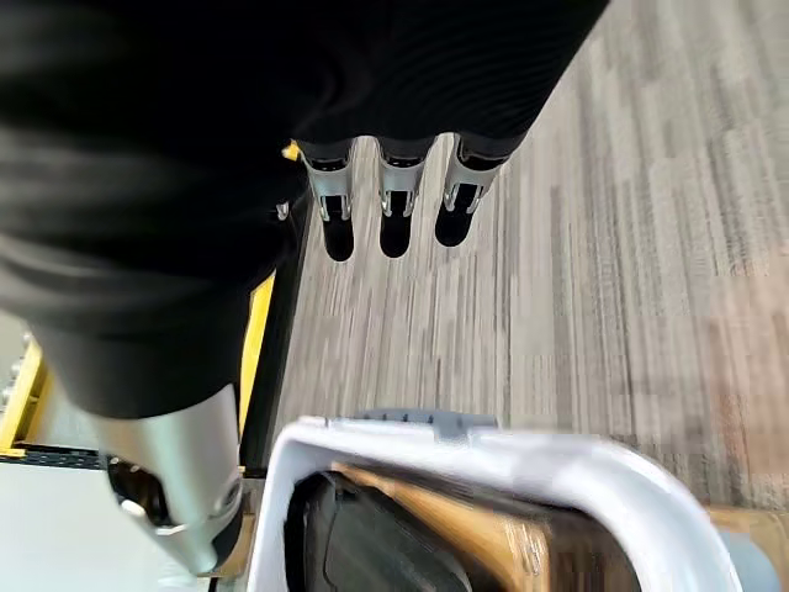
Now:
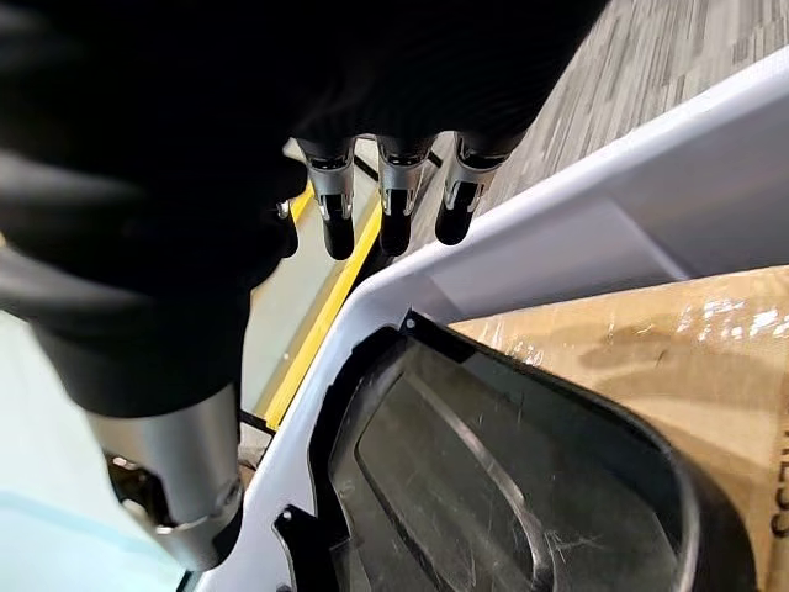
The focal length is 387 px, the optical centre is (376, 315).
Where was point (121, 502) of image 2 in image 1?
on the gripper
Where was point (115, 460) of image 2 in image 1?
on the gripper
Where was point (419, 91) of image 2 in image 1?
on the gripper
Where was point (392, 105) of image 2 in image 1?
on the gripper
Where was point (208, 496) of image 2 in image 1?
on the gripper
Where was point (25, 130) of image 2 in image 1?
on the gripper
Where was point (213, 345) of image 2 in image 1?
on the gripper
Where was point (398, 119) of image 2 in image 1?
on the gripper
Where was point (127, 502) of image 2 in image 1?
on the gripper
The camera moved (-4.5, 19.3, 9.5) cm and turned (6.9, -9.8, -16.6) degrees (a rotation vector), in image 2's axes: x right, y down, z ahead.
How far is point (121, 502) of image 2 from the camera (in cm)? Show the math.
Same point in image 1: it moves with the camera, so can't triangulate
Depth by eye ≈ 7.2 cm
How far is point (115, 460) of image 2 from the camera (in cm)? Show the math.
Same point in image 1: it moves with the camera, so can't triangulate
Depth by eye ≈ 6.9 cm
